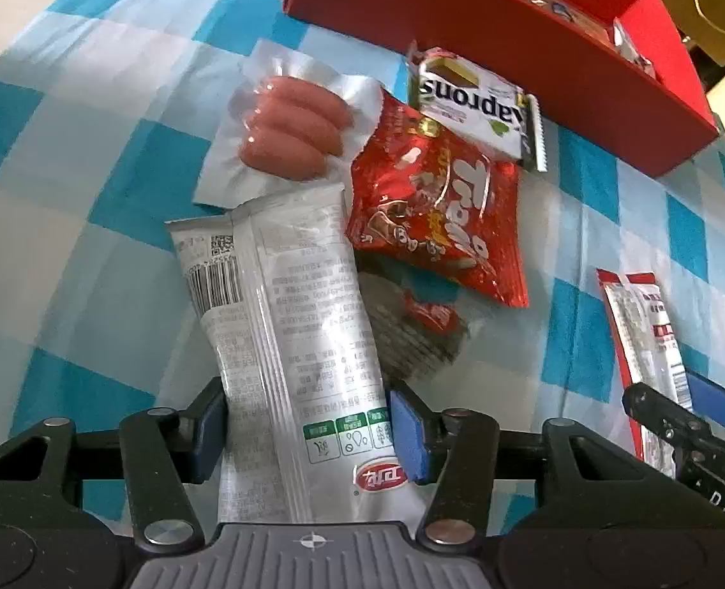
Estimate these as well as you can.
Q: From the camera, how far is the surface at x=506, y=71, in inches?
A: About 9.7 in from the camera.
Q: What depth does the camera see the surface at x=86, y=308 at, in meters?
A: I'd estimate 0.167 m.
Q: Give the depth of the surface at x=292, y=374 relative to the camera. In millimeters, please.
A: Close to 141 mm.
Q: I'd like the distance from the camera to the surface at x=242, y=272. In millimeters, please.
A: Estimated at 146 mm.
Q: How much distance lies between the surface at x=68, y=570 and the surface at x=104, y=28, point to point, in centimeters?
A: 25.7 cm or so.
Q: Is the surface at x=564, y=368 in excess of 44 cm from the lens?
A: no
